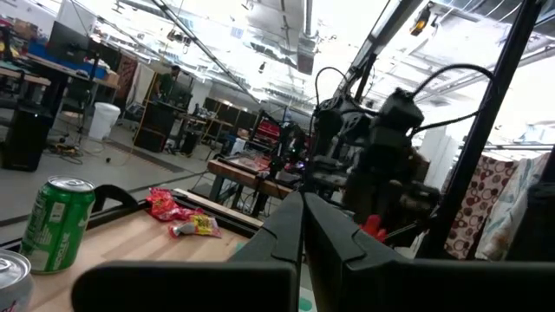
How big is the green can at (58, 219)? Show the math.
Real size ≈ 13.0 cm
Edge pixels: (37, 273), (76, 178)
Apparent size = √((76 - 37)² + (273 - 178)²) = 103 px
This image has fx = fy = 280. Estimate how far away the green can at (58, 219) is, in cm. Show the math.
Depth = focal length · real size / apparent size = 280 · 13.0 / 103 = 35.3 cm
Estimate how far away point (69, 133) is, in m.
4.483
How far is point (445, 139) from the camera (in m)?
4.280
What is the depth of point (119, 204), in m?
0.647
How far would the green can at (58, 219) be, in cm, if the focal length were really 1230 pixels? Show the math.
Depth = focal length · real size / apparent size = 1230 · 13.0 / 103 = 155.2 cm
